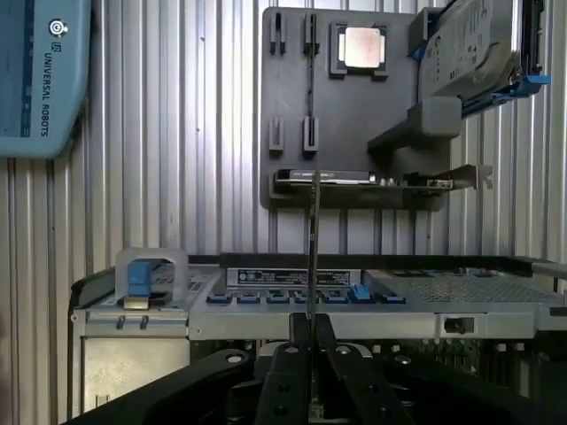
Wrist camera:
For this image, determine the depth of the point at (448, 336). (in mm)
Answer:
225 mm
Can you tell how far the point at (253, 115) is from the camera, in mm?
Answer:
383 mm
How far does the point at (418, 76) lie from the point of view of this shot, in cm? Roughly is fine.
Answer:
38 cm
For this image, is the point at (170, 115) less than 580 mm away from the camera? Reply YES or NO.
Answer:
YES
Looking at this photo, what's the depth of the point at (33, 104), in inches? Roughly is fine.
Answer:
13 in
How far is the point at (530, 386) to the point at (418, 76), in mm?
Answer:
359 mm
